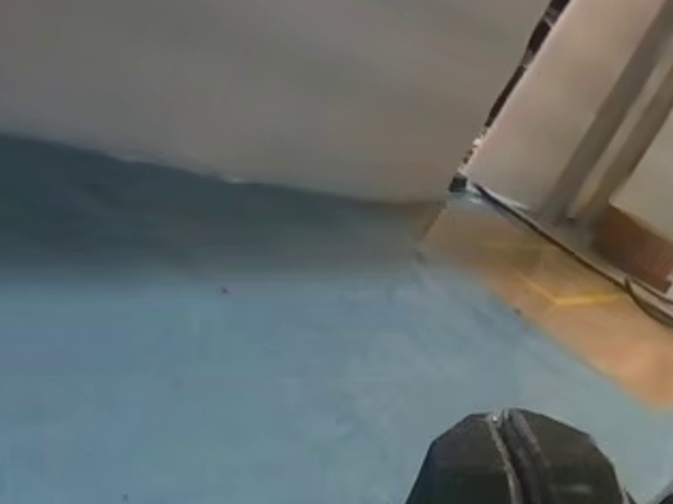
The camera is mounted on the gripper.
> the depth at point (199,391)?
397 mm
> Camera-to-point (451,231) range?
918 mm
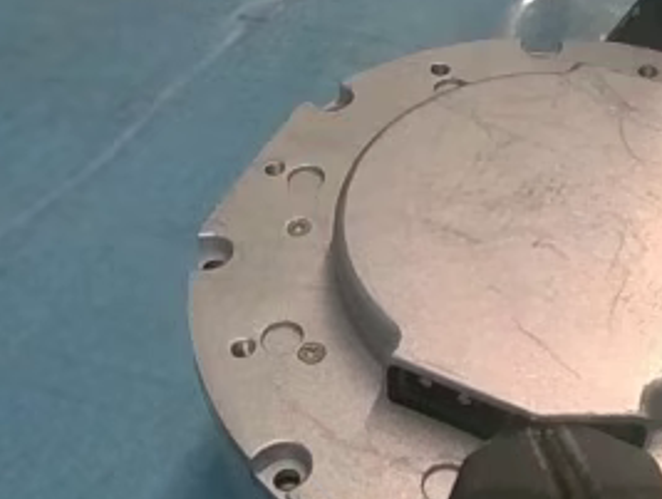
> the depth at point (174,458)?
155 mm
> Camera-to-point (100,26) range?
264 mm
